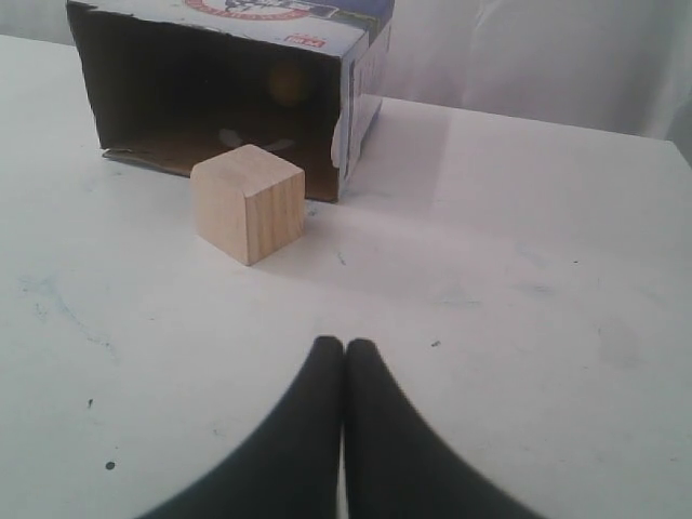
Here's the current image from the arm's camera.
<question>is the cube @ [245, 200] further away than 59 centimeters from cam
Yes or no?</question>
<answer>No</answer>
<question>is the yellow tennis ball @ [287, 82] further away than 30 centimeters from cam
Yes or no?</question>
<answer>Yes</answer>
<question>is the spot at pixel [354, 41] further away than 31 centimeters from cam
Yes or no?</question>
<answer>Yes</answer>
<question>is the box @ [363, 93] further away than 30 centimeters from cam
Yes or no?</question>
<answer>Yes</answer>
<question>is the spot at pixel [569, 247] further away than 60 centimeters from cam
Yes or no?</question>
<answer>No</answer>
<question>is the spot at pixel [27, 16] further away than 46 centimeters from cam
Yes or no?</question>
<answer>Yes</answer>
